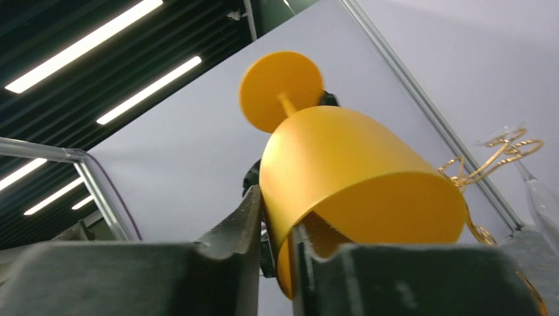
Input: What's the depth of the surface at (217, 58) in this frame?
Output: 3014 mm
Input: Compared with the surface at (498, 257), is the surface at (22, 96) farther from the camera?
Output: Yep
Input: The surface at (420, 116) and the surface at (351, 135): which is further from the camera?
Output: The surface at (420, 116)
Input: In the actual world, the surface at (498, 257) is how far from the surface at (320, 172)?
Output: 77 mm
